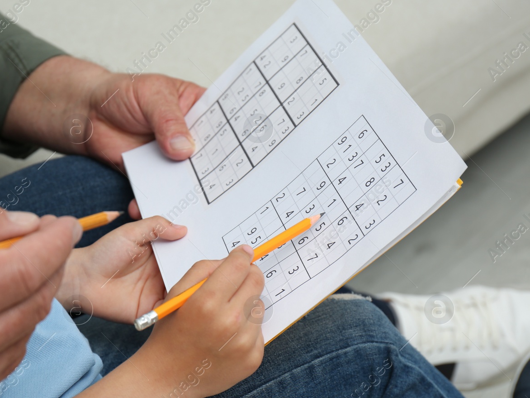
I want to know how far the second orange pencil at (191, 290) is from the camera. Roughly 23.6 inches from the viewpoint.
